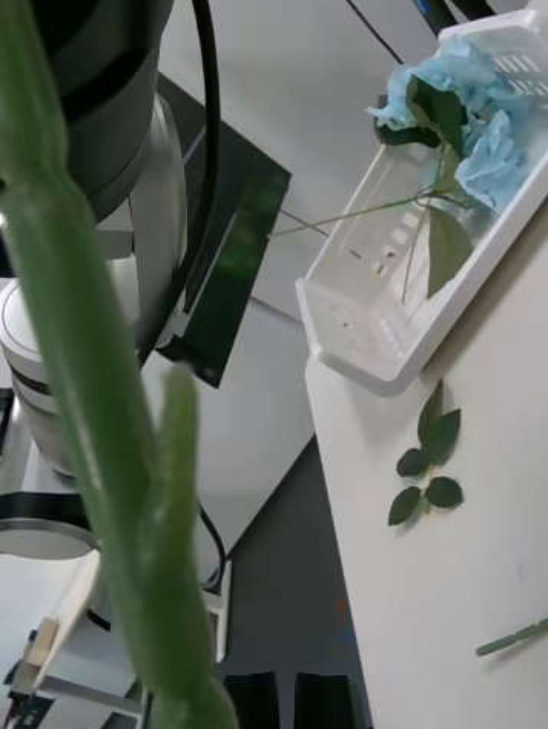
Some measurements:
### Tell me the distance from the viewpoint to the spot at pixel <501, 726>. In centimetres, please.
I'd say 36.6cm.

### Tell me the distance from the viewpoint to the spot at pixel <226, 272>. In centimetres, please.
I'd say 179.7cm.

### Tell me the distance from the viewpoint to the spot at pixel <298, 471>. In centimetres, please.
I'd say 296.4cm.

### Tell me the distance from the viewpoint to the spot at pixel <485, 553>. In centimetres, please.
I'd say 45.0cm.

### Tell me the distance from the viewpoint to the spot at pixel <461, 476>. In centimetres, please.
I'd say 52.1cm.

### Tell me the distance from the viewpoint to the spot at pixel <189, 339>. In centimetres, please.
I'd say 150.3cm.

